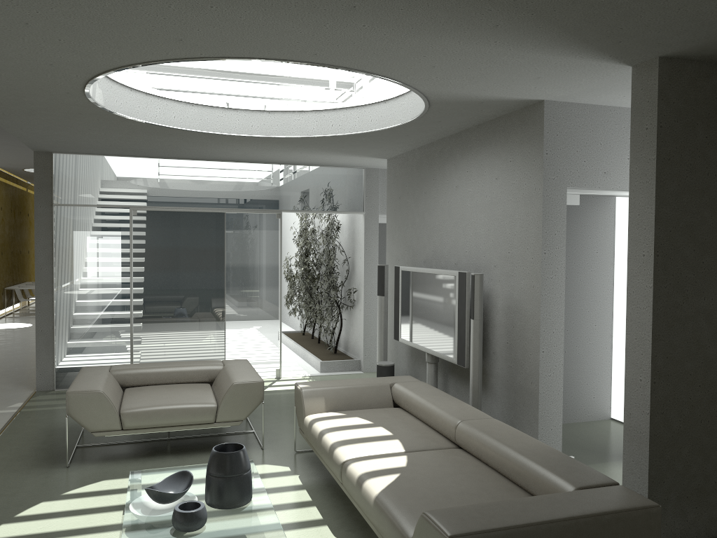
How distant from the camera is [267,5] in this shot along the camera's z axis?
2.69 metres

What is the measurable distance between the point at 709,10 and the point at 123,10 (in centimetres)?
257

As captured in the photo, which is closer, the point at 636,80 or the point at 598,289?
the point at 636,80

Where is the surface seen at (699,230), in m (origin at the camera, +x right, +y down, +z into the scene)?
(1.91, -0.22, 3.48)

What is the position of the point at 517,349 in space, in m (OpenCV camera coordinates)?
(1.20, 0.61, 4.68)

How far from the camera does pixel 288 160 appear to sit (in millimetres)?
7480

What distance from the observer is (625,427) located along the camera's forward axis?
3.60 meters

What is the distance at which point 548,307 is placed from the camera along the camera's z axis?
4.41 metres

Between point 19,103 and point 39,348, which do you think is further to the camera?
point 39,348

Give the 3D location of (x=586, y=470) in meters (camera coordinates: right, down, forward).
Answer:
(1.11, 0.98, 3.02)

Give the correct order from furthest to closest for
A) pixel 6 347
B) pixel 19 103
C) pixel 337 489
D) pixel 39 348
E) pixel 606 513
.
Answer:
pixel 6 347
pixel 39 348
pixel 19 103
pixel 337 489
pixel 606 513

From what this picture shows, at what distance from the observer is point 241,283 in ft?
25.1

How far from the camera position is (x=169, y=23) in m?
2.91

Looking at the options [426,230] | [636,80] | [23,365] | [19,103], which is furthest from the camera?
[23,365]

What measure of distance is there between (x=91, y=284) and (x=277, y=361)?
7.81ft

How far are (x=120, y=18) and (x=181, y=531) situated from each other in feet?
8.21

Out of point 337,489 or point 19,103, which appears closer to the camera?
point 337,489

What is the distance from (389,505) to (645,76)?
267 centimetres

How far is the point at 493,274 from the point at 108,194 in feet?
15.2

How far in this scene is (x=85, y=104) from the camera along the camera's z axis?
459cm

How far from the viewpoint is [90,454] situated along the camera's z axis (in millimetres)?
4911

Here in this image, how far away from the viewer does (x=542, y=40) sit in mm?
3114

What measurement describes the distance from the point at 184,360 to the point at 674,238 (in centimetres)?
572
